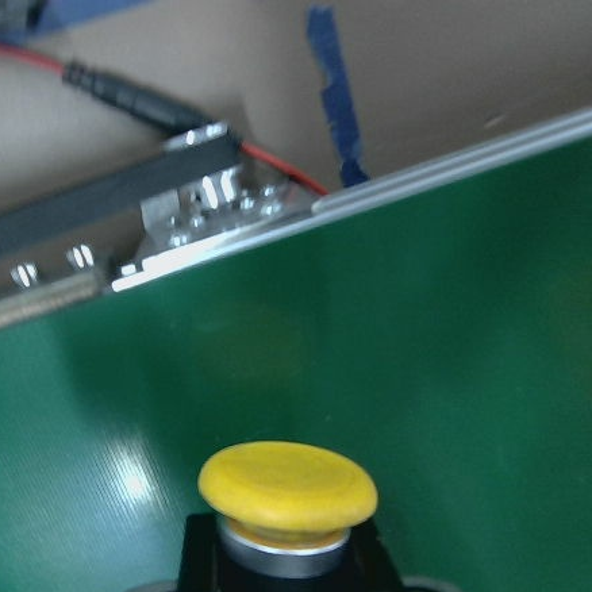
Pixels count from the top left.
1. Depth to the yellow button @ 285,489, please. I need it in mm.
The depth is 136 mm.
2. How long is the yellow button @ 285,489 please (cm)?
Best guess, 4.0 cm.
